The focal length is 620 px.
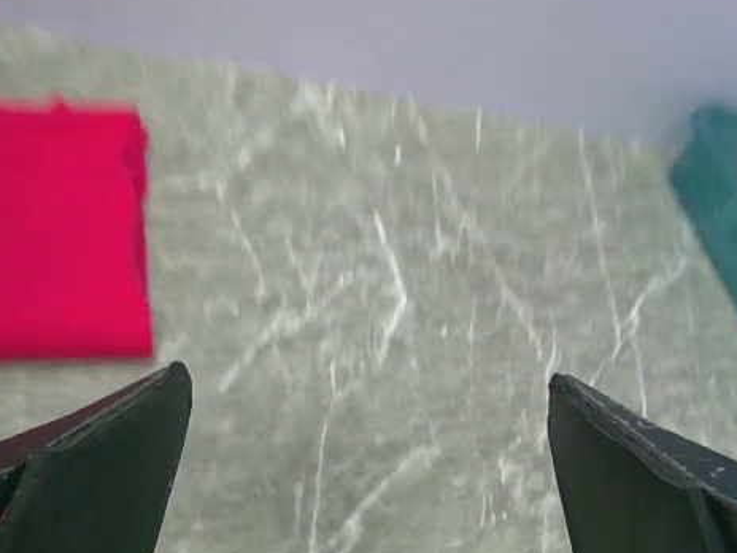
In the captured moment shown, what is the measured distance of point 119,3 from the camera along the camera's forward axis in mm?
552

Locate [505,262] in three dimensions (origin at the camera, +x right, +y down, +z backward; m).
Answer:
(0.134, -0.013, -0.604)

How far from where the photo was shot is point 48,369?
40.1 centimetres

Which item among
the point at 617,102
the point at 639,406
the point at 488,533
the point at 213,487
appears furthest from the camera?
the point at 617,102

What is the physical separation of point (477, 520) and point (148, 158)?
388mm

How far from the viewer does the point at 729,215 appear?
715 mm

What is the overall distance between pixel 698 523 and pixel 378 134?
0.596 m

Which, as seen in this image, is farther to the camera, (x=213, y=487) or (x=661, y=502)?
(x=213, y=487)

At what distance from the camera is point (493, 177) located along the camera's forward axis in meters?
0.671

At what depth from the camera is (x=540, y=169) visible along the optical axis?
0.710 meters

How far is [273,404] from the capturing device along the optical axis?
44.1cm

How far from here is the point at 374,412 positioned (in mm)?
465

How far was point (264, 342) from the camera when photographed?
1.528ft

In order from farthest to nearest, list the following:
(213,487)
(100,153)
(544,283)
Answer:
1. (544,283)
2. (100,153)
3. (213,487)

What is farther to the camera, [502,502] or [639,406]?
[639,406]

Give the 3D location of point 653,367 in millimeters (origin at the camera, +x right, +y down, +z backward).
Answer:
(282, 90, -598)

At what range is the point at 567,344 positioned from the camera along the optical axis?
574mm

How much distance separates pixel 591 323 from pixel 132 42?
0.506 meters

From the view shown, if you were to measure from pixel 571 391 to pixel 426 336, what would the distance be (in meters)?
0.393

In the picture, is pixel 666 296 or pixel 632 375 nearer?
pixel 632 375

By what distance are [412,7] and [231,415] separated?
1.366 feet

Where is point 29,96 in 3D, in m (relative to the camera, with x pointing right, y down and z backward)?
(-0.272, -0.144, -0.515)

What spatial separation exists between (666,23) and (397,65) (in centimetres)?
29.5
